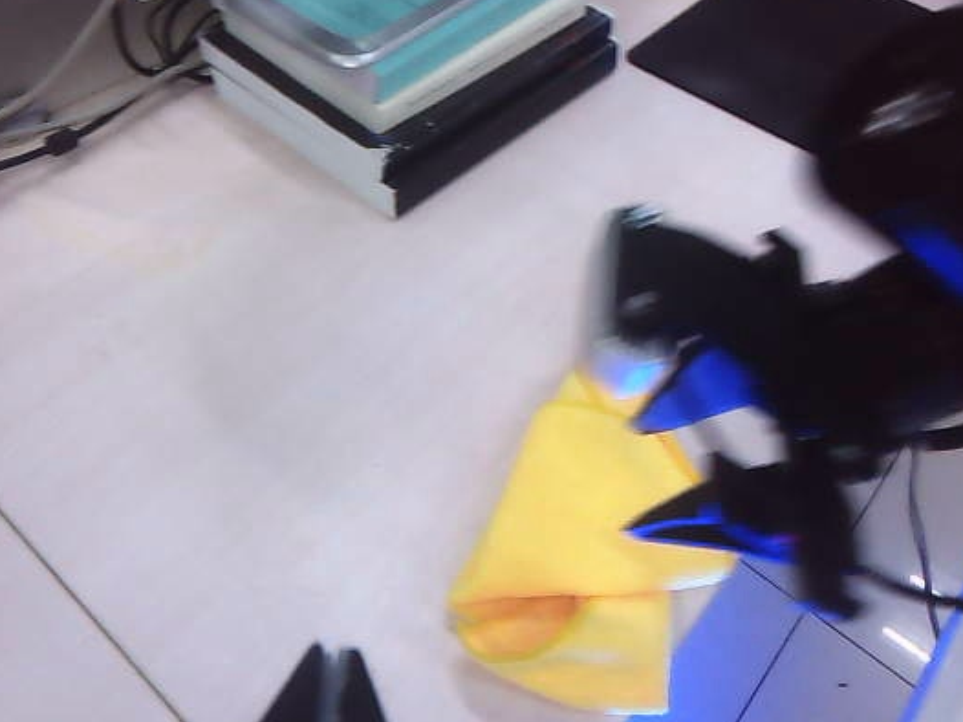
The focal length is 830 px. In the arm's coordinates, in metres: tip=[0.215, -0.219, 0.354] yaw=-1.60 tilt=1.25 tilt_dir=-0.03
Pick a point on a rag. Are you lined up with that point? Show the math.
Rag: at (583, 567)
Spot straight below the gripper: below the image
Error right in the image ≈ 0.093 m
Error up in the image ≈ 0.162 m
Image right, in the arm's axes = (cos(yaw), sin(yaw)) = (cos(-1.60), sin(-1.60)) = (-0.029, -1.000)
Image up, in the arm's axes = (-sin(yaw), cos(yaw)) = (1.000, -0.029)
Move = error right × image right + error up × image up = 0.093 × (-0.029, -1.000) + 0.162 × (1.000, -0.029) = (0.159, -0.098) m
Goal = tip + move = (0.215, -0.219) + (0.159, -0.098) = (0.374, -0.317) m
Distance to move = √(0.159² + (-0.098)²) = 0.187 m
Lined up (within 0.02 m)? 0.187 ≥ 0.02, so no
